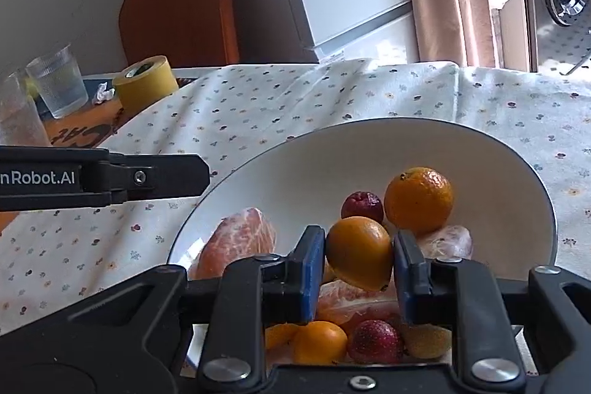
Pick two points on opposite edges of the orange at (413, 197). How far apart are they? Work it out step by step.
Actual span ~ 3.8 cm
Endpoints: (387, 187), (450, 212)
Apparent span = sqrt((450 - 387)**2 + (212 - 187)**2) = 68 px
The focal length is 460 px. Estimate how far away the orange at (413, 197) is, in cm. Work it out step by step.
Depth = focal length * actual span / apparent span = 460 * 3.8 / 68 = 25.7 cm
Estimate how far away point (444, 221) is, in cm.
24.9
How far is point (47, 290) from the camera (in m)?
0.274
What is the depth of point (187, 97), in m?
0.517
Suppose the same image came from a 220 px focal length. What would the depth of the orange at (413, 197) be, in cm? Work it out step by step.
Depth = focal length * actual span / apparent span = 220 * 3.8 / 68 = 12.3 cm
